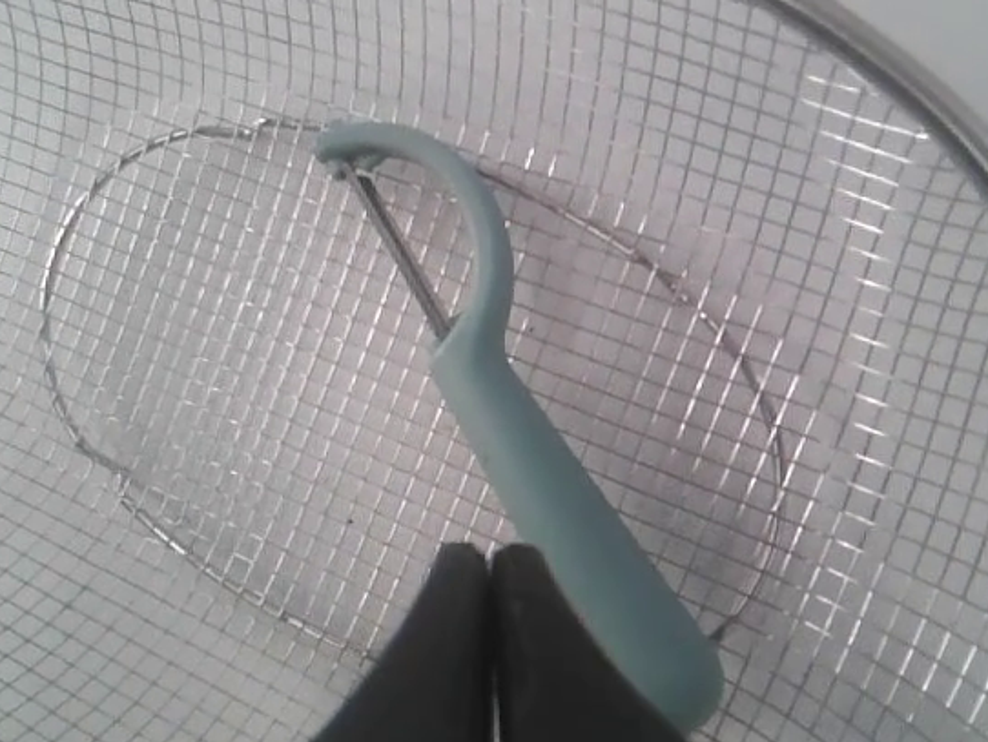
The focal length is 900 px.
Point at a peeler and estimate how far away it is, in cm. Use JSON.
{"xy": [531, 476], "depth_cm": 19.0}
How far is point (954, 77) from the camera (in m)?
0.197
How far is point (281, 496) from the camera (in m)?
0.235
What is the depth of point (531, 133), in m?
0.217
